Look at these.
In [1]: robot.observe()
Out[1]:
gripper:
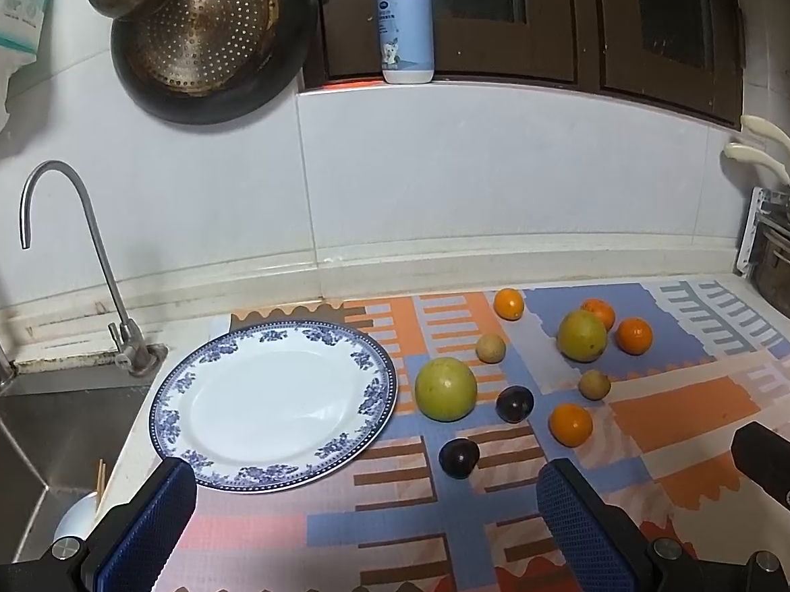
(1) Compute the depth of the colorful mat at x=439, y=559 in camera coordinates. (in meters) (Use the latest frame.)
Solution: Approximately 0.223 metres.
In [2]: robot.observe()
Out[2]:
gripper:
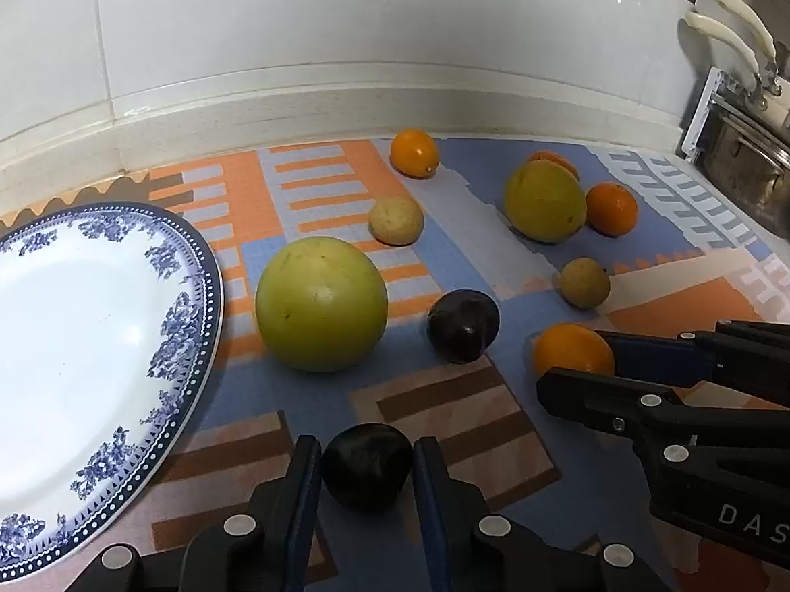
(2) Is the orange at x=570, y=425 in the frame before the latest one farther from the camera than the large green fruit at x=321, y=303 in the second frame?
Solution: Yes.
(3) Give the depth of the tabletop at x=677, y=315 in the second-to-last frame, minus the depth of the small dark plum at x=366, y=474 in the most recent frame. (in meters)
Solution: 0.307 metres.
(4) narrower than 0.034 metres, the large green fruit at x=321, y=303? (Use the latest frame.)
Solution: No.
